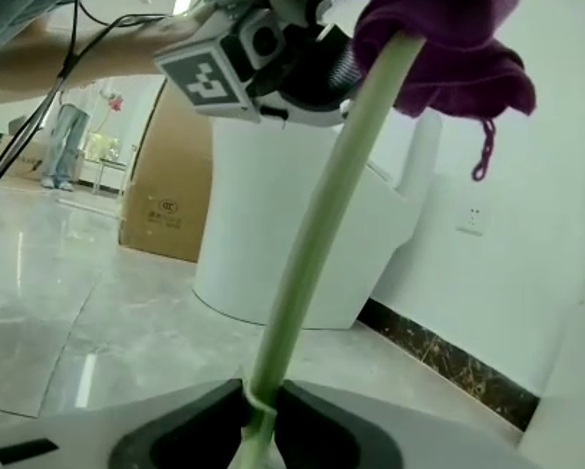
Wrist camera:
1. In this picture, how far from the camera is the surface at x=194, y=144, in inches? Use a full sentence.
The camera sees the surface at x=194, y=144 at a depth of 26 inches.
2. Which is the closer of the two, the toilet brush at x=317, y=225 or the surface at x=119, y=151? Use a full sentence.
The nearer to the camera, of the toilet brush at x=317, y=225 and the surface at x=119, y=151, is the toilet brush at x=317, y=225.
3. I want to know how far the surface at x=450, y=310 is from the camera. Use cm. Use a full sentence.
The surface at x=450, y=310 is at a depth of 56 centimetres.
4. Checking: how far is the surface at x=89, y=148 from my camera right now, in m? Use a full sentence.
The surface at x=89, y=148 has a depth from the camera of 2.95 metres.
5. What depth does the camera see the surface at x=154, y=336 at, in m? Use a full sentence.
The estimated depth of the surface at x=154, y=336 from the camera is 0.25 metres.
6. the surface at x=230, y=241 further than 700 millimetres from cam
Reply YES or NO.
NO
